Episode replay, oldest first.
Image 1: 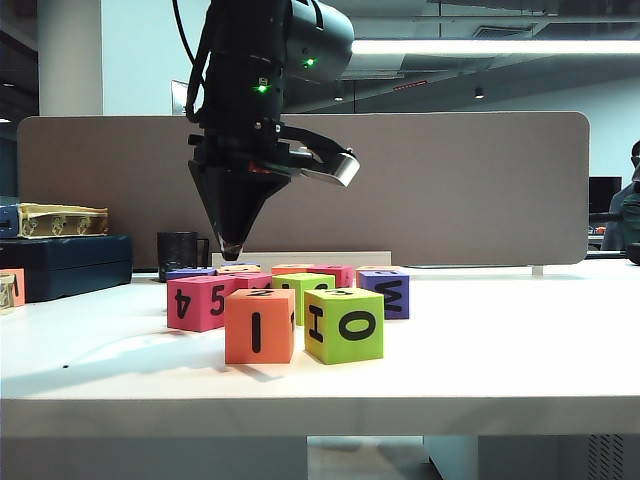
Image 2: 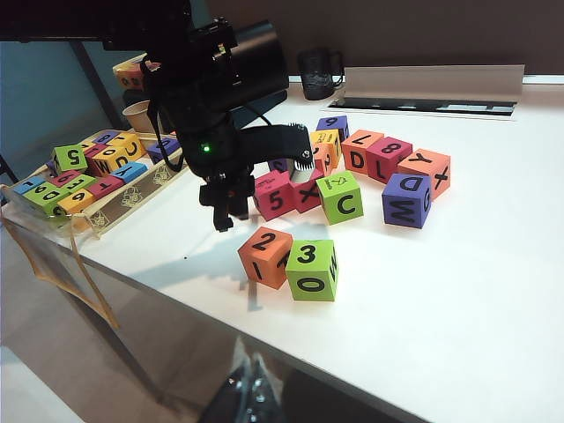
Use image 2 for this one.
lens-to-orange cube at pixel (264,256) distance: 476 millimeters
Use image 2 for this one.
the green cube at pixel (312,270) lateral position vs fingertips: Right by 31 millimeters
